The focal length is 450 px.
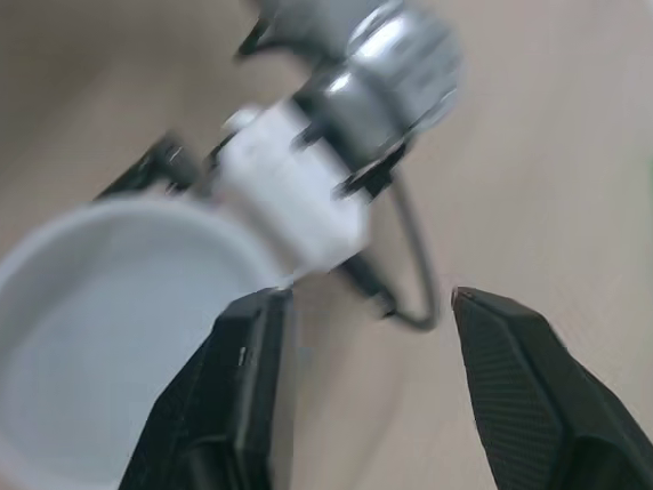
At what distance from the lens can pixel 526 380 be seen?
0.066m

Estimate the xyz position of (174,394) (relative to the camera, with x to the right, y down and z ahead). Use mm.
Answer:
(-22, 22, 64)

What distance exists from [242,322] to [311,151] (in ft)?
0.304

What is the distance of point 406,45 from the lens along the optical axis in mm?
164

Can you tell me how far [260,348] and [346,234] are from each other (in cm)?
8.7

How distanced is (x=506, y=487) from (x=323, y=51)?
0.146 metres

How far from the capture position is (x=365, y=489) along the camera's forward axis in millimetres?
270

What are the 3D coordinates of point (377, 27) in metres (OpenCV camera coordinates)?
(0.018, -0.078, 0.163)

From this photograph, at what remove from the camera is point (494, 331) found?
0.253 ft

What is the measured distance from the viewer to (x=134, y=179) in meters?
0.151

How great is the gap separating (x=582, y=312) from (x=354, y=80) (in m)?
0.333

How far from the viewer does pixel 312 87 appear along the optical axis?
0.521ft

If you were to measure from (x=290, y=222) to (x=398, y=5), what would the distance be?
0.299 ft

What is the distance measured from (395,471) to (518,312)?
0.794ft

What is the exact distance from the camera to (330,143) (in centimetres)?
15.9

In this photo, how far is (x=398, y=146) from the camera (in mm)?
174

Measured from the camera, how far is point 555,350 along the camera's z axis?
68 millimetres

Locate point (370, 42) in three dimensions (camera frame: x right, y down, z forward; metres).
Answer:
(0.016, -0.072, 0.161)
